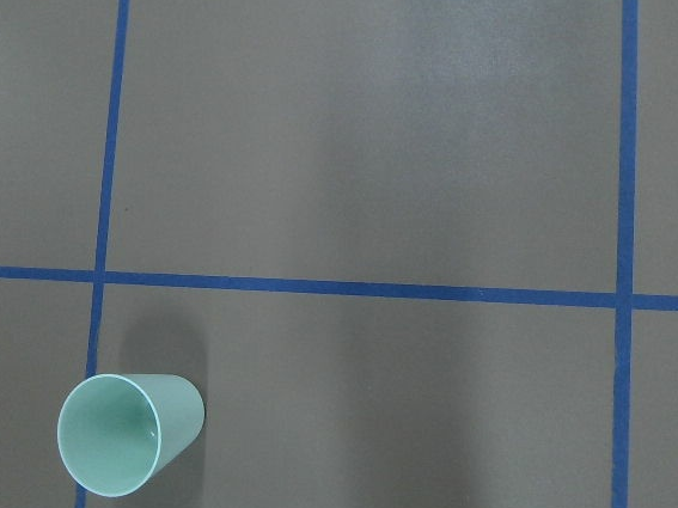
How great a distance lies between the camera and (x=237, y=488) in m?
0.42

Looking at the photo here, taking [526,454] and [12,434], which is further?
[12,434]

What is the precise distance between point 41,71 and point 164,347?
0.27m

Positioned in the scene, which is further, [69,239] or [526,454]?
[69,239]

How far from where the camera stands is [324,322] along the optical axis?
0.42 metres

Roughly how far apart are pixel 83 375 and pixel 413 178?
1.034 feet

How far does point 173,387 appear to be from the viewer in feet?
1.33

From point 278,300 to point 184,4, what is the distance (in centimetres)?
26.3

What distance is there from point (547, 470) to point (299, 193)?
0.27 m

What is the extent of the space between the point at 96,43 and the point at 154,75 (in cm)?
6.7

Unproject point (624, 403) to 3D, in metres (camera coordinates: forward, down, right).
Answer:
(0.370, 0.101, 0.192)

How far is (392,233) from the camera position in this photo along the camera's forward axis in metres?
0.41

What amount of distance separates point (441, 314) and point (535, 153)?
0.13 metres

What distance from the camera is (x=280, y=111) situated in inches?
17.36

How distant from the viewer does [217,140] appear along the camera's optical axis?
451 millimetres

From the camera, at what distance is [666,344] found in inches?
14.48

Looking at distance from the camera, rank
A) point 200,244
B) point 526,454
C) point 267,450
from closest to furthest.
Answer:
point 526,454
point 267,450
point 200,244

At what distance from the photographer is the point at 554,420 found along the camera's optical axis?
378 millimetres

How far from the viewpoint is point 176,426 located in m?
0.37

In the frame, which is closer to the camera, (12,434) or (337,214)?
(337,214)

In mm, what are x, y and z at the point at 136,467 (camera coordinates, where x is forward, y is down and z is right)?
(406, 159, -150)

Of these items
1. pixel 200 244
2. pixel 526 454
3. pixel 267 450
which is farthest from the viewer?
pixel 200 244

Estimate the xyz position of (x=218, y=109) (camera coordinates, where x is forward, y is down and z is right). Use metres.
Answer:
(0.453, -0.118, -0.099)
